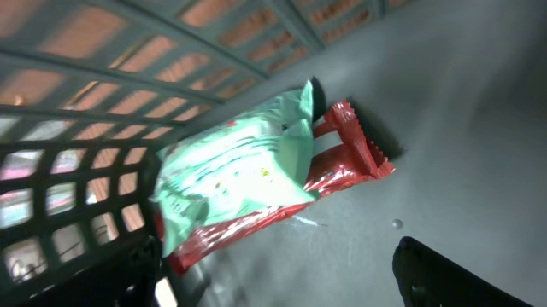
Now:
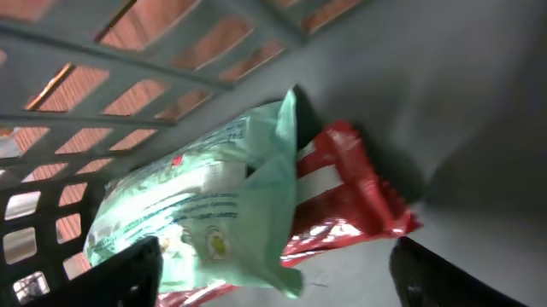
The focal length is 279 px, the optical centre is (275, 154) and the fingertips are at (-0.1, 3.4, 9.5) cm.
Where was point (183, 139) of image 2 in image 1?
[228, 114]
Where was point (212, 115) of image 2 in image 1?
[252, 97]
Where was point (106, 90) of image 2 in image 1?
[200, 70]
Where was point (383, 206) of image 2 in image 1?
[369, 157]
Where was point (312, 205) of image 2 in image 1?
[322, 158]
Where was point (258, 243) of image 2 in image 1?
[291, 172]
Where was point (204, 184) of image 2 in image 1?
[256, 134]
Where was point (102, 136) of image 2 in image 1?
[179, 106]
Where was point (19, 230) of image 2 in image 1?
[99, 178]
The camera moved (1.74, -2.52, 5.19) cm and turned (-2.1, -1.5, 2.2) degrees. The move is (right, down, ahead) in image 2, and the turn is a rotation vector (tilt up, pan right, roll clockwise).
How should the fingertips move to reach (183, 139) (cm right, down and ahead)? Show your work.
Same point in image 1: (228, 114)
Lens distortion: small
Corrected for the turn = (228, 114) rotated by (2.1, 1.5, -2.2) degrees = (234, 105)
Disparity in x = 234 − 183 = 51 px
Pixels from centre = 234 − 275 = -41 px
Depth = (focal length × move right − pixels from centre × move ahead) ÷ disparity = (279 × 1.74 − (-41) × 5.19) ÷ 51 = (485.46 − (-212.79)) ÷ 51 = 698.25 ÷ 51 = 13.7 cm
Right of the camera = (x − centre x) × depth ÷ focal length = (183 − 275) × 13.7 ÷ 279 = -4.5 cm
Down from the camera = (y − centre y) × depth ÷ focal length = (139 − 154) × 13.7 ÷ 279 = -0.7 cm
From the fingertips = (right, down, depth) − fingertips = (-4.5, -0.7, 13.7) − (-0.1, 3.4, 9.5) = (-4.4, -4.1, 4.2) cm
Between the fingers? no
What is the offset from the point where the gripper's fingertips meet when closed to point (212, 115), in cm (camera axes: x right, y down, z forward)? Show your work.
Same point in image 1: (252, 97)
Lens distortion: small
Corrected for the turn = (252, 97) rotated by (2.1, 1.5, -2.2) degrees = (257, 87)
Disparity in x = 257 − 212 = 45 px
Pixels from centre = 257 − 275 = -18 px
Depth = (focal length × move right − pixels from centre × move ahead) ÷ disparity = (279 × 1.74 − (-18) × 5.19) ÷ 45 = (485.46 − (-93.42)) ÷ 45 = 578.88 ÷ 45 = 12.9 cm
Right of the camera = (x − centre x) × depth ÷ focal length = (212 − 275) × 12.9 ÷ 279 = -2.9 cm
Down from the camera = (y − centre y) × depth ÷ focal length = (115 − 154) × 12.9 ÷ 279 = -1.8 cm
From the fingertips = (right, down, depth) − fingertips = (-2.9, -1.8, 12.9) − (-0.1, 3.4, 9.5) = (-2.8, -5.2, 3.4) cm
Between the fingers? no
